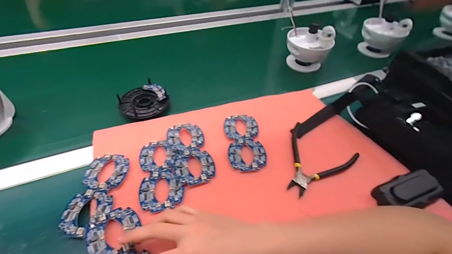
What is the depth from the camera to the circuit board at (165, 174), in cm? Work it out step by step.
Edge pixels: (161, 140), (161, 211)
True size across the view ~ 11.4 cm
Apparent size = 211 - 140 = 71 px
Focal length ~ 220 px
Distance = focal length * true size / apparent size = 220 * 11.4 / 71 = 35.3 cm
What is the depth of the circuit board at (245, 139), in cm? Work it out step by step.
Edge pixels: (241, 115), (249, 171)
True size across the view ~ 10.7 cm
Apparent size = sqrt((249 - 241)**2 + (171 - 115)**2) = 57 px
Distance = focal length * true size / apparent size = 220 * 10.7 / 57 = 41.3 cm
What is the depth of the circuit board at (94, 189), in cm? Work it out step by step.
Edge pixels: (120, 154), (65, 234)
True size across the view ~ 14.5 cm
Apparent size = sqrt((120 - 65)**2 + (234 - 154)**2) = 97 px
Distance = focal length * true size / apparent size = 220 * 14.5 / 97 = 32.9 cm
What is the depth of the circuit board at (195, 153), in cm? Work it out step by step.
Edge pixels: (181, 124), (199, 184)
True size across the view ~ 11.0 cm
Apparent size = sqrt((199 - 181)**2 + (184 - 124)**2) = 63 px
Distance = focal length * true size / apparent size = 220 * 11.0 / 63 = 38.4 cm
